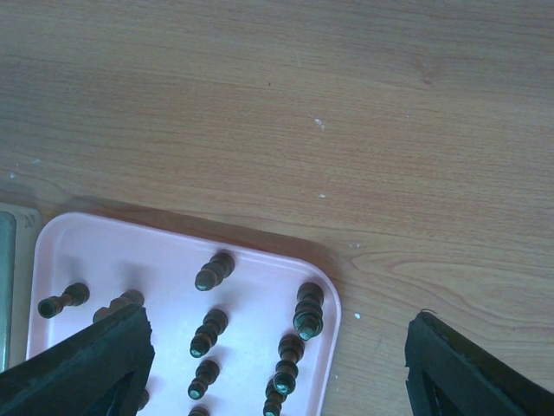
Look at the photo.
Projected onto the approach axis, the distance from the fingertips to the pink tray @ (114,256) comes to 13.2cm.
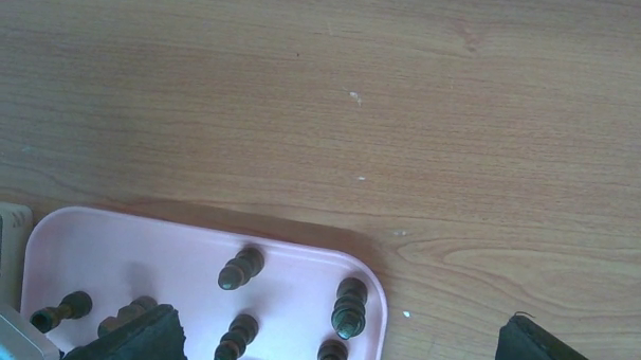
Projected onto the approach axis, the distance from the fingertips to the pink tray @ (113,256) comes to 13.7cm.
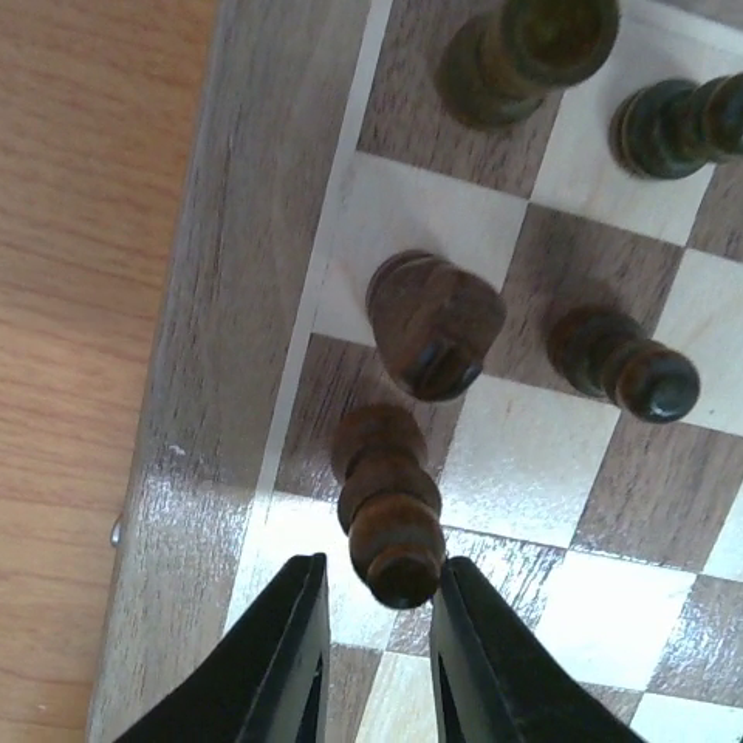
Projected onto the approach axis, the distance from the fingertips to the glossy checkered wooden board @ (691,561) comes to 2.4cm.
